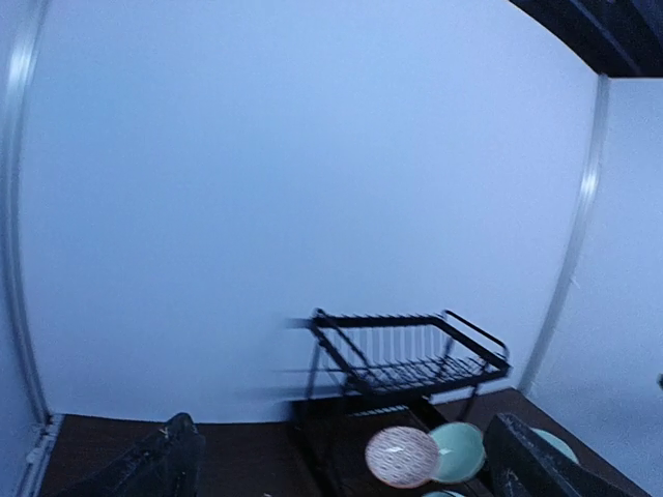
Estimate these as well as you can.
Quick one: depth of the surface at (151, 236) in mm? Roughly is fine. Write numbers in words.
Answer:
Four hundred sixty-three millimetres.
Quick one: depth of the surface at (145, 155) in mm? Roughly is fine. Write numbers in words.
Answer:
Four hundred twenty-eight millimetres.
Quick one: depth of the surface at (343, 117) in mm? Roughly is fine. Write numbers in words.
Answer:
Five hundred eighteen millimetres.
